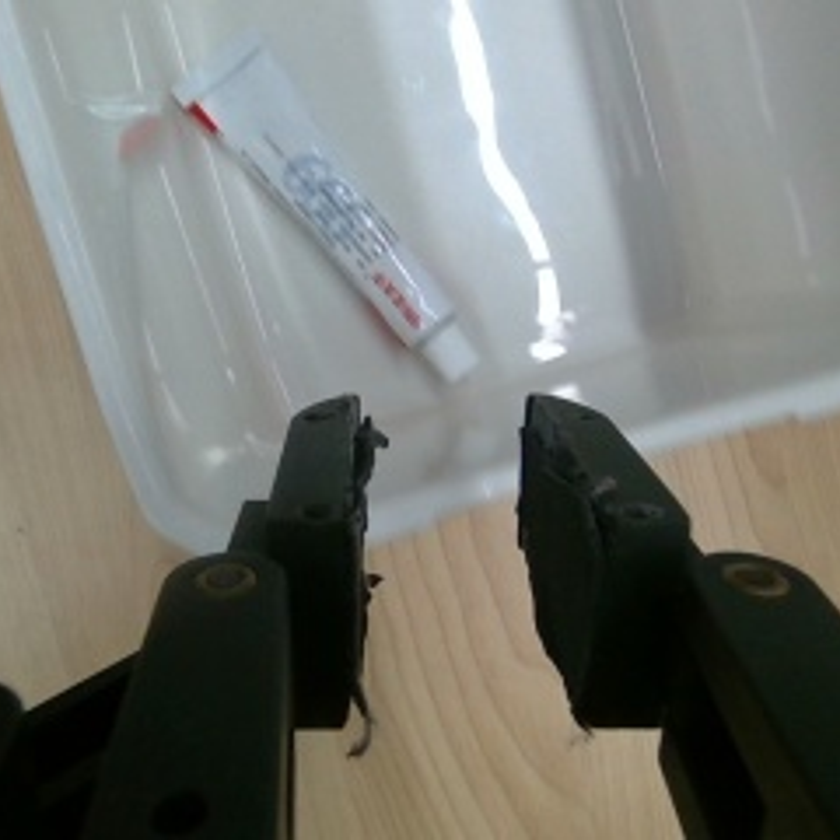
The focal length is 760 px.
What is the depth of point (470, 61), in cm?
25.7
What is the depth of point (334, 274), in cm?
26.4
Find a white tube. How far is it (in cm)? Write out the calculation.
Location: (334, 208)
Opposite edges: (212, 64), (449, 317)
Size in pixels = √((449 − 212)² + (317 − 64)²) = 347 px
Actual size ≈ 11.7 cm
Depth = focal length × actual size ÷ size in pixels = 760 × 11.7 ÷ 347 = 25.6 cm
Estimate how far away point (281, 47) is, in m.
0.26
